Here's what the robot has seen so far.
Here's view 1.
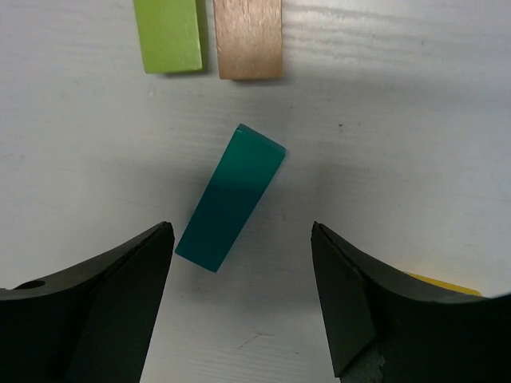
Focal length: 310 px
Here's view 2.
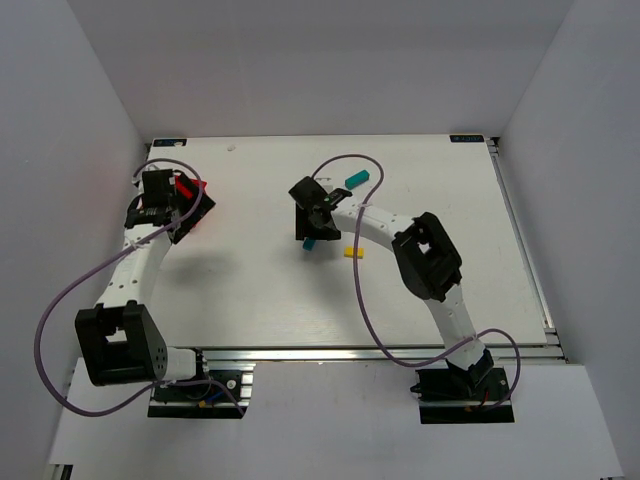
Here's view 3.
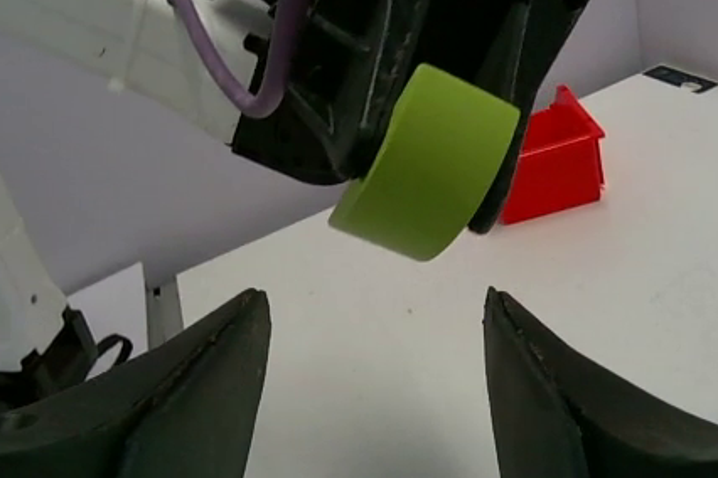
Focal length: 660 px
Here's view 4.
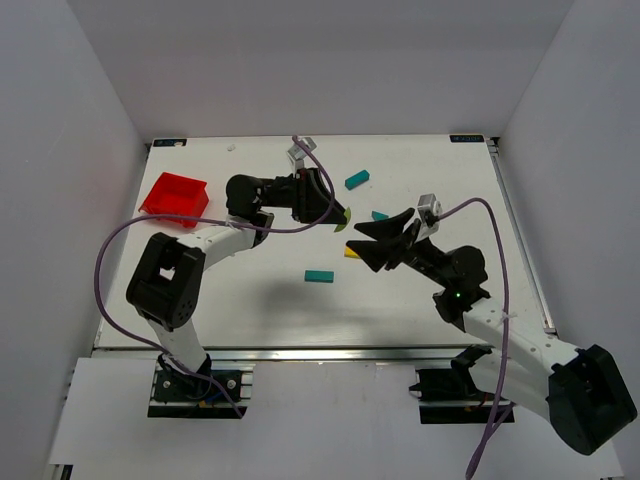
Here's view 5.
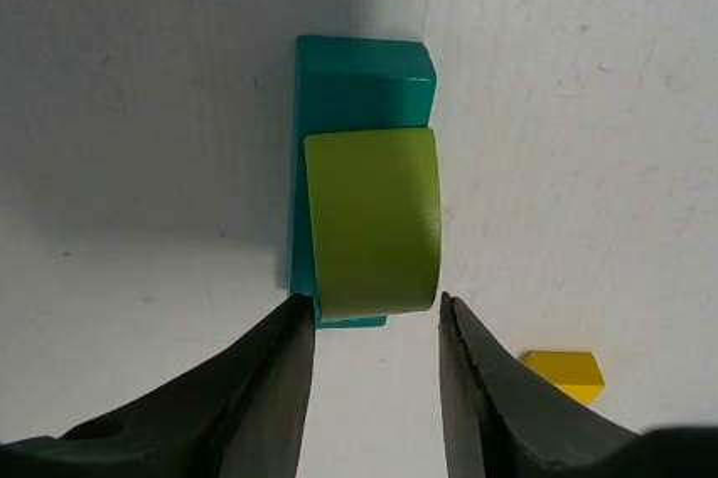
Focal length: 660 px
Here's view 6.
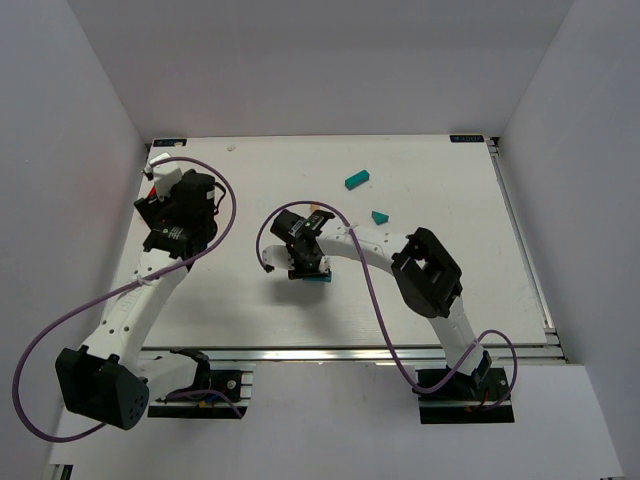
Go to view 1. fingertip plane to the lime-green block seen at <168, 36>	1.6 inches
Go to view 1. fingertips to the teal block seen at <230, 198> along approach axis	0.5 inches
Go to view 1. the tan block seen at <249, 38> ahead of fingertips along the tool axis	1.2 inches
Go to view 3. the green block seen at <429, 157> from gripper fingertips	1.4 inches
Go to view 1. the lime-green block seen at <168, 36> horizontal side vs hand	left
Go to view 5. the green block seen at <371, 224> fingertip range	1.5 inches
